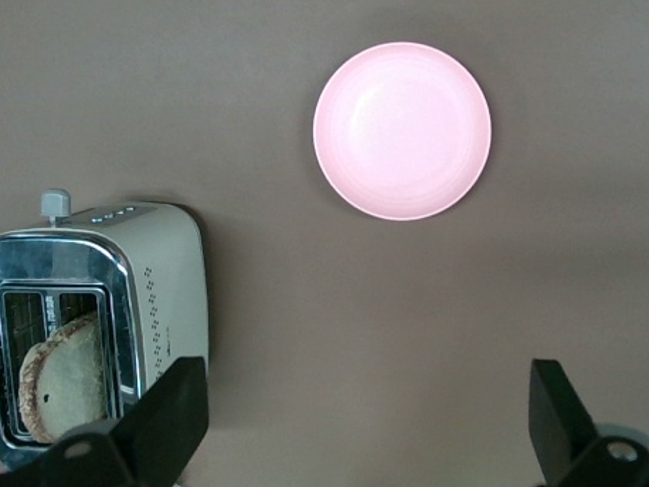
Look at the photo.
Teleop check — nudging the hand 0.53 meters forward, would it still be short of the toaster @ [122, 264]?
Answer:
no
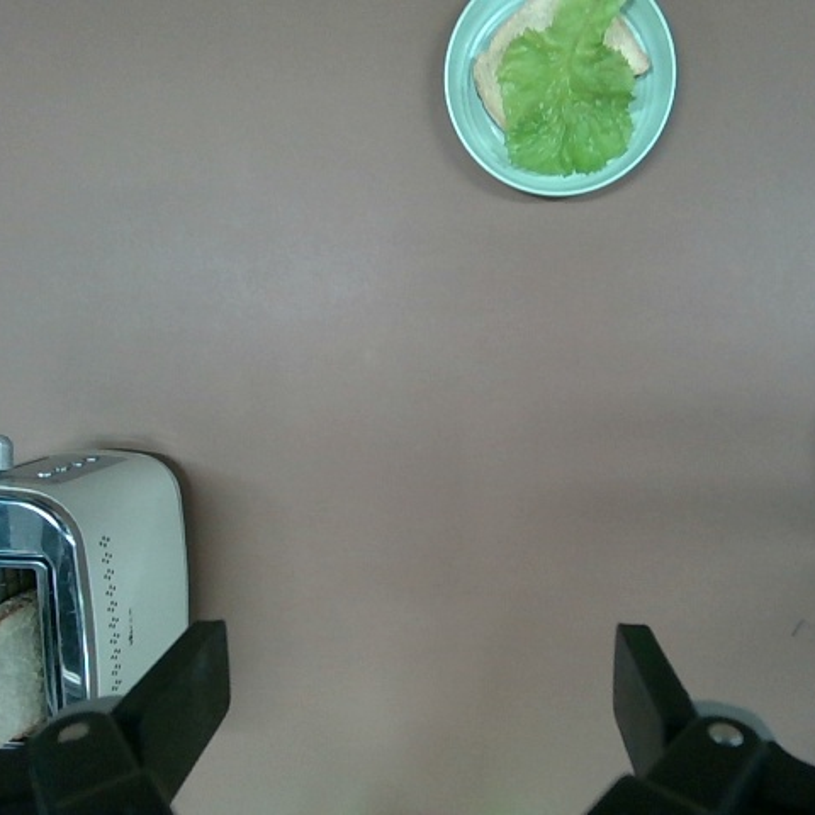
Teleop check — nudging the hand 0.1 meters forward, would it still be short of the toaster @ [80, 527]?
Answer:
yes
